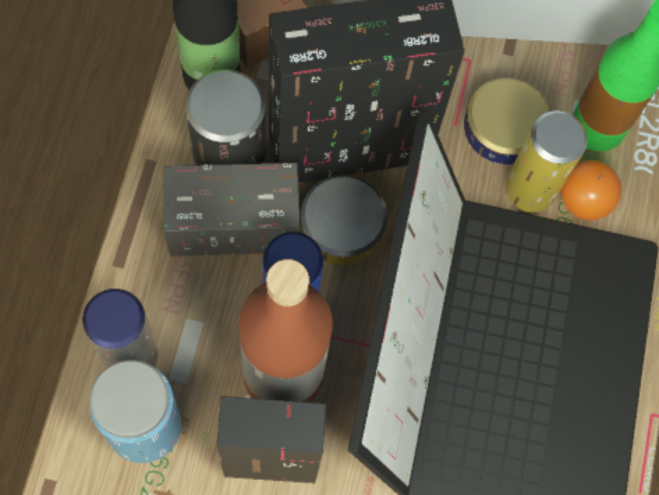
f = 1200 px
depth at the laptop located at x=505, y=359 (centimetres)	115.0
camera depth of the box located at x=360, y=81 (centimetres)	102.3
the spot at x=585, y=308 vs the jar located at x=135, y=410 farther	spot at x=585, y=308
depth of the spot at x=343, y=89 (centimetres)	103.2
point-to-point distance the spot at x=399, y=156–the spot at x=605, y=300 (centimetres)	24.9
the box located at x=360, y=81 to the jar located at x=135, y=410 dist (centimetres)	33.5
